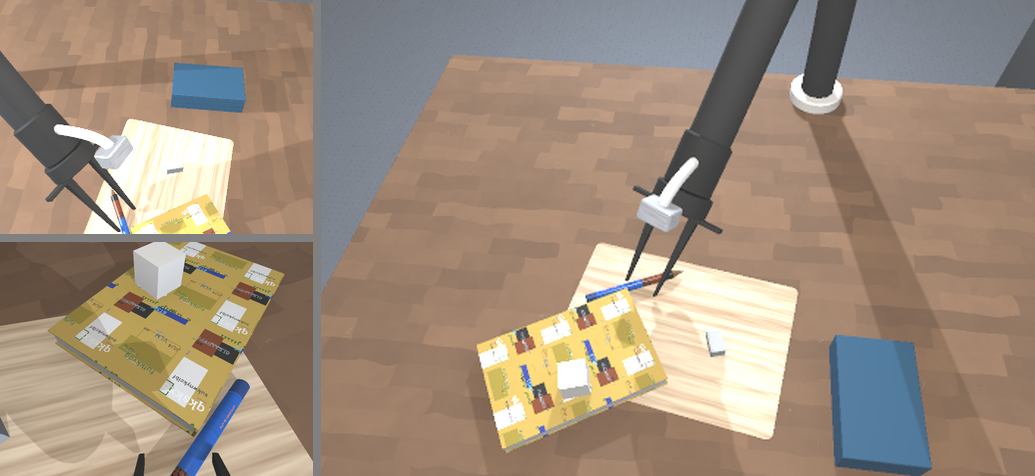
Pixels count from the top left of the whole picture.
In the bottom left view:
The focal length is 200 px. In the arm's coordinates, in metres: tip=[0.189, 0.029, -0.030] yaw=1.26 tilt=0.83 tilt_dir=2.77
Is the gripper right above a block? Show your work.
Block: pixel (158, 268)
Spot straight below the gripper: (176, 458)
Error right in the picture ~ -0.013 m
Error up in the picture ~ 0.131 m
Picture right, in the arm's axes = (cos(yaw), sin(yaw)) = (cos(1.26), sin(1.26)) = (0.306, 0.952)
Picture up, in the arm's axes = (-sin(yaw), cos(yaw)) = (-0.952, 0.306)
Move = error right * picture right + error up * picture up = -0.013 * (0.306, 0.952) + 0.131 * (-0.952, 0.306) = (-0.129, 0.028) m
Goal = tip + move = (0.189, 0.029) + (-0.129, 0.028) = (0.060, 0.057) m
Length of the move = sqrt((-0.129)**2 + 0.028**2) = 0.132 m
Lined up (within 0.02 m)? 0.132 >= 0.02, so no
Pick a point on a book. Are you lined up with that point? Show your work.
Book: pixel (173, 332)
Spot straight below the gripper: (176, 458)
Error right in the picture ~ 0.000 m
Error up in the picture ~ 0.091 m
Picture right, in the arm's axes = (cos(yaw), sin(yaw)) = (cos(1.26), sin(1.26)) = (0.306, 0.952)
Picture up, in the arm's axes = (-sin(yaw), cos(yaw)) = (-0.952, 0.306)
Move = error right * picture right + error up * picture up = 0.000 * (0.306, 0.952) + 0.091 * (-0.952, 0.306) = (-0.087, 0.028) m
Goal = tip + move = (0.189, 0.029) + (-0.087, 0.028) = (0.102, 0.057) m
Length of the move = sqrt((-0.087)**2 + 0.028**2) = 0.091 m
Lined up (within 0.02 m)? 0.091 >= 0.02, so no
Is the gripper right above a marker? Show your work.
Marker: pixel (211, 431)
Spot straight below the gripper: (176, 458)
Error right in the picture ~ 0.022 m
Error up in the picture ~ 0.014 m
Picture right, in the arm's axes = (cos(yaw), sin(yaw)) = (cos(1.26), sin(1.26)) = (0.306, 0.952)
Picture up, in the arm's axes = (-sin(yaw), cos(yaw)) = (-0.952, 0.306)
Move = error right * picture right + error up * picture up = 0.022 * (0.306, 0.952) + 0.014 * (-0.952, 0.306) = (-0.007, 0.025) m
Goal = tip + move = (0.189, 0.029) + (-0.007, 0.025) = (0.182, 0.054) m
Length of the move = sqrt((-0.007)**2 + 0.025**2) = 0.026 m
Lined up (within 0.02 m)? 0.026 >= 0.02, so no
